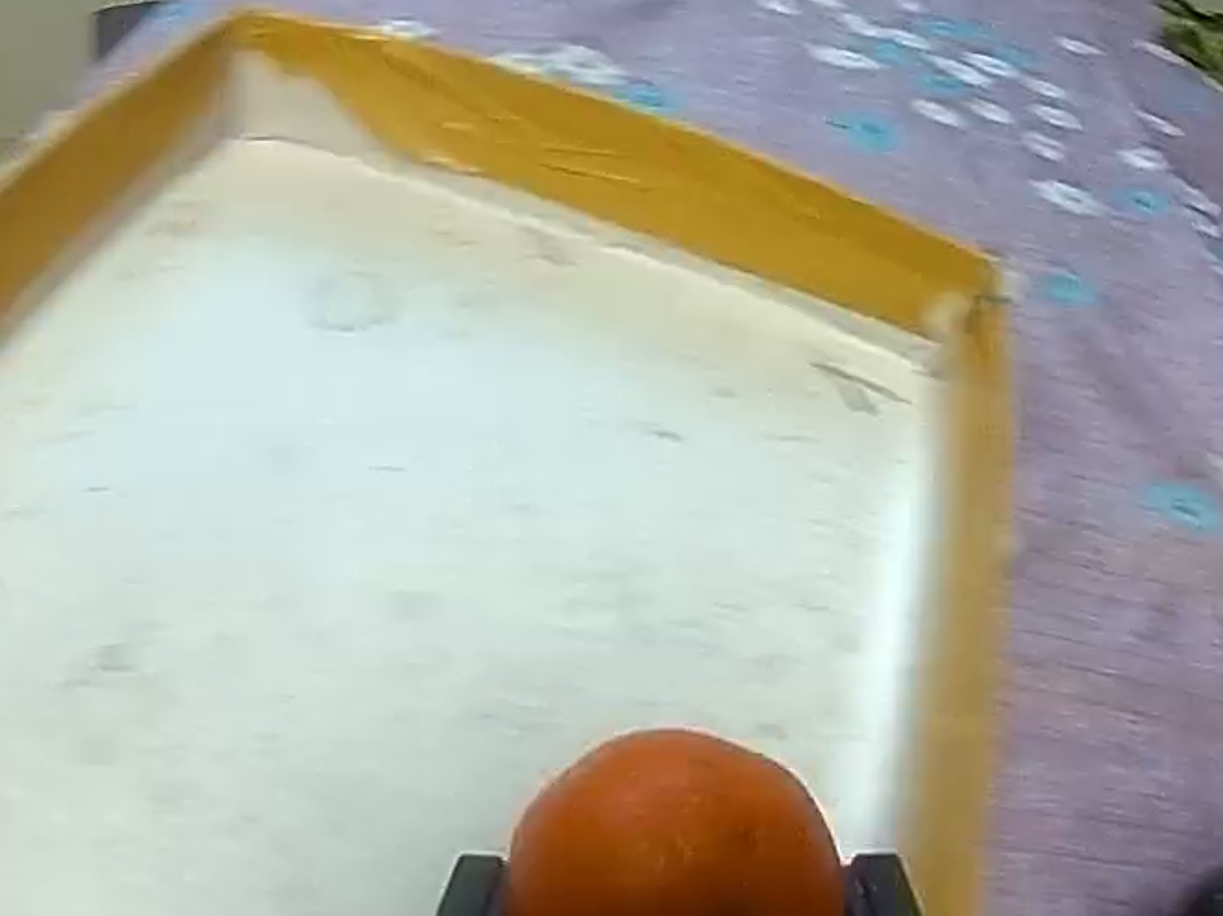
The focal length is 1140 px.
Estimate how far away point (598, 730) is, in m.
0.22
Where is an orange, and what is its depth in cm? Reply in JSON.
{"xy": [672, 874], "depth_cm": 10.2}
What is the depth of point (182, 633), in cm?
20.6
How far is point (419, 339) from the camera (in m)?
0.27
